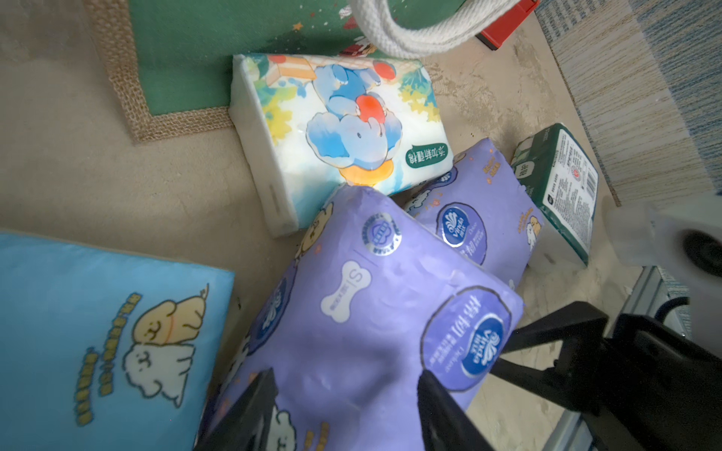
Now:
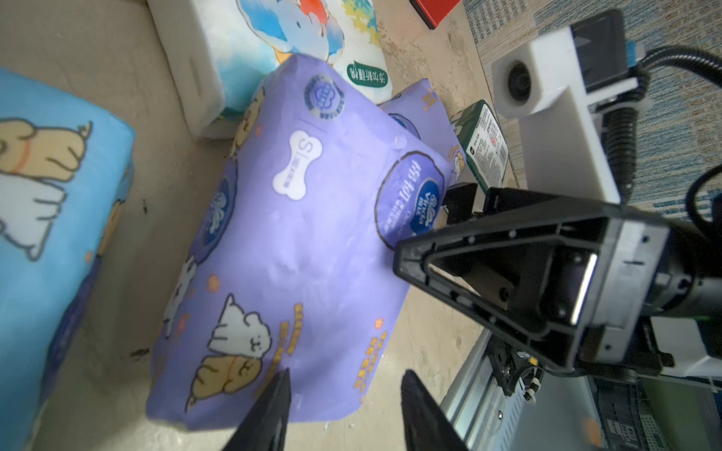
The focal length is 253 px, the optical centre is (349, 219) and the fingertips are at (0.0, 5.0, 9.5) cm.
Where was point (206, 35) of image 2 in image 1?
[283, 174]
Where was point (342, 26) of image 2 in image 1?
[399, 116]
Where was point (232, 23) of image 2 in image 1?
[303, 158]
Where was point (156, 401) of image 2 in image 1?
out of view
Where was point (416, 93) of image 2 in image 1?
[476, 164]
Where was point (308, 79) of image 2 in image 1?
[368, 215]
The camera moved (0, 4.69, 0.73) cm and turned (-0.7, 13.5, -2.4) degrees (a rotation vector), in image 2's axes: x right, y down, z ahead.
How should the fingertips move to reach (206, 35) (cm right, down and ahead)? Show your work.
Match in image 1: (283, 174)
Lens distortion: small
Without the rotation = (283, 174) rotated by (0.7, -13.5, 2.4) degrees = (216, 162)
Parallax in y = 162 − 35 = 127 px
Pixels from centre = 162 − 219 = -57 px
Depth = (focal length × move down − pixels from centre × move ahead) / parallax = (253 × 4.69 − (-57) × 0.73) / 127 = (1186.57 − (-41.61)) / 127 = 1228.18 / 127 = 9.7 cm
Right of the camera ≈ -5.5 cm
Down from the camera ≈ -6.6 cm
Offset = (right, down, depth) − fingertips = (-5.5, -6.6, 9.7) − (0.0, 5.0, 9.5) = (-5.5, -11.6, 0.2) cm
Between the fingers? no
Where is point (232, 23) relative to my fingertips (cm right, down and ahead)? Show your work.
Match in image 1: (303, 158)
Lens distortion: small
Without the rotation = (303, 158) rotated by (0.7, -13.5, 2.4) degrees = (240, 147)
Parallax in y = 147 − 23 = 124 px
Pixels from centre = 147 − 219 = -72 px
Depth = (focal length × move down − pixels from centre × move ahead) / parallax = (253 × 4.69 − (-72) × 0.73) / 124 = (1186.57 − (-52.56)) / 124 = 1239.13 / 124 = 10.0 cm
Right of the camera ≈ -4.6 cm
Down from the camera ≈ -7.3 cm
Offset = (right, down, depth) − fingertips = (-4.6, -7.3, 10.0) − (0.0, 5.0, 9.5) = (-4.6, -12.3, 0.5) cm
Between the fingers? no
